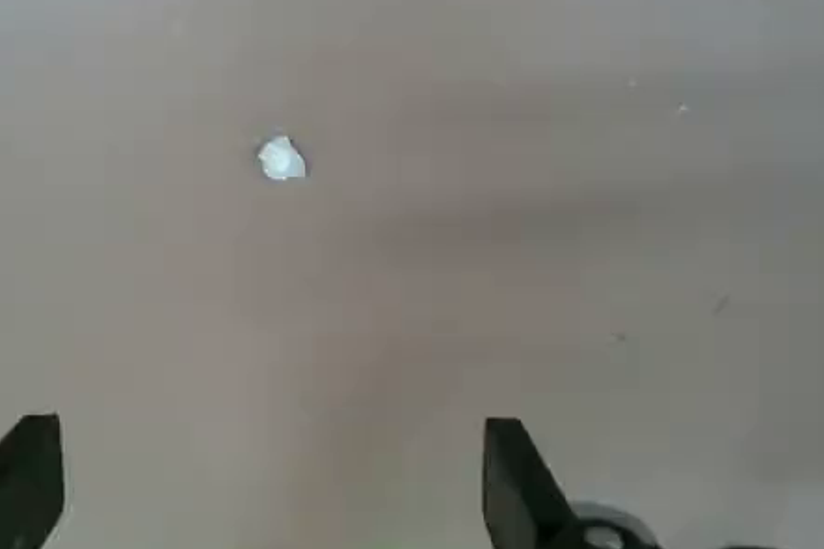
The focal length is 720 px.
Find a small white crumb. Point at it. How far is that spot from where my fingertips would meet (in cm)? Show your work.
Where the fingertips would meet: pixel (277, 429), depth ≈ 15.6 cm
Small white crumb: pixel (283, 159), depth ≈ 56.0 cm
Ahead = object depth − fingertip depth = 56.0 − 15.6 = 40.4 cm
Right of the fingertips ≈ -1.7 cm
Down from the fingertips ≈ -7.8 cm
Distance = √(ahead² + right² + down²) = √(40.4² + (-1.7)² + (-7.8)²) = 41.2 cm
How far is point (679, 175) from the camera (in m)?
0.570
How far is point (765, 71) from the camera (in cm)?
55.2
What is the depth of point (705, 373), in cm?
61.1
